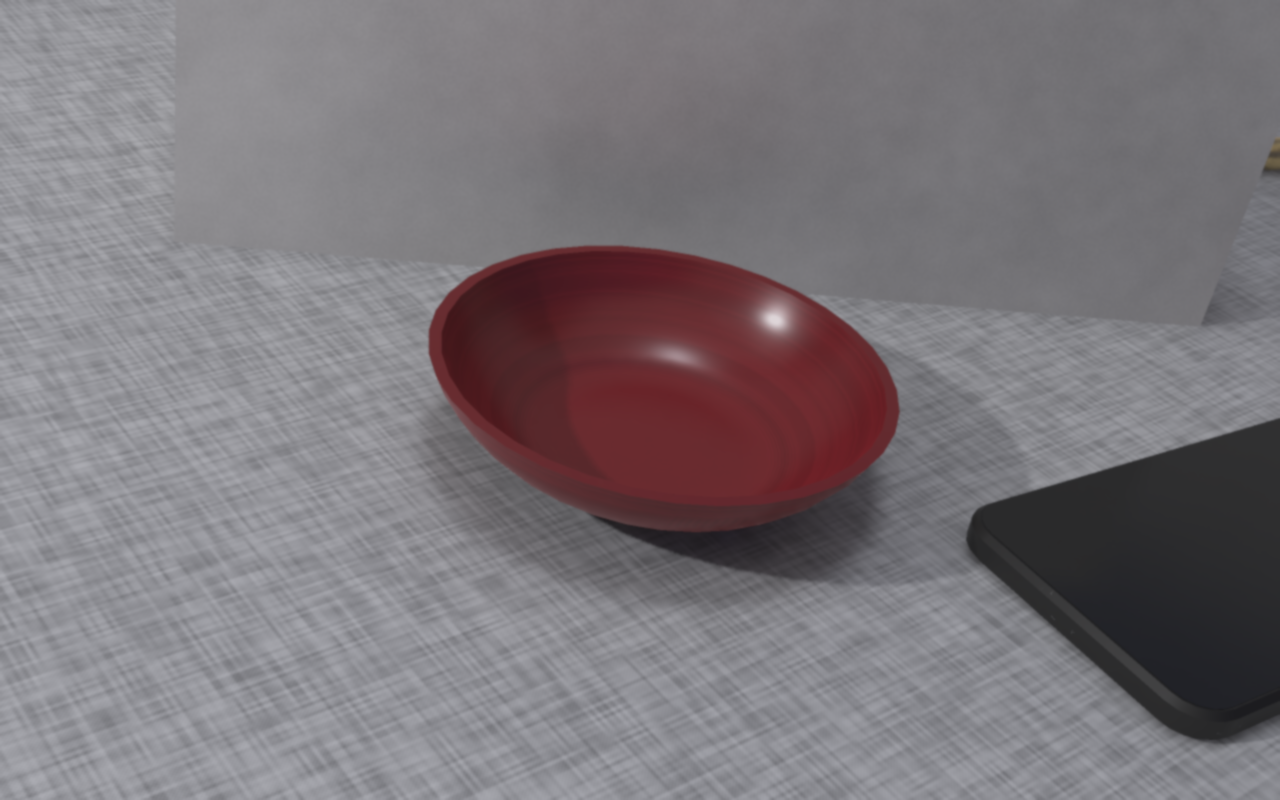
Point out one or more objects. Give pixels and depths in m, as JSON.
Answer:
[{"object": "bowl", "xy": [661, 386], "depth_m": 0.411}]

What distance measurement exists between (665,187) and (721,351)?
5.6 cm

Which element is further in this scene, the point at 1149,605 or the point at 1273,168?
the point at 1273,168

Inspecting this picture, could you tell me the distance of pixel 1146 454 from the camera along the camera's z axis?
0.43m

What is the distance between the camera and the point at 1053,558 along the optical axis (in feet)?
1.21

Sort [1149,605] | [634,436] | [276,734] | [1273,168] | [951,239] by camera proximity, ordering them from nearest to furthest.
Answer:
1. [276,734]
2. [1149,605]
3. [634,436]
4. [951,239]
5. [1273,168]

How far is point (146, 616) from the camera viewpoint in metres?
0.32

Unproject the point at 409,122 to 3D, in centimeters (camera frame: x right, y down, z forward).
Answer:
(-6.0, -7.3, 42.9)

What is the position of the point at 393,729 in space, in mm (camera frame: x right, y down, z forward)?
(-46, 61, 304)

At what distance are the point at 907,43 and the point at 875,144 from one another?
0.097ft

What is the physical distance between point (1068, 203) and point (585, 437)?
169 mm

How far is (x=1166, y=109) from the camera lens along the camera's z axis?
0.45 m

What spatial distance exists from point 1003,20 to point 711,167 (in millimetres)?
86

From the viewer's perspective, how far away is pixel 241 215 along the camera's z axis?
1.438 feet

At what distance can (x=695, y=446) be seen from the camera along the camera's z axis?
1.283 ft

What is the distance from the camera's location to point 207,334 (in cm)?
40.5

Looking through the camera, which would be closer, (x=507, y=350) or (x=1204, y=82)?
(x=507, y=350)

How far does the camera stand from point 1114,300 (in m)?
0.49
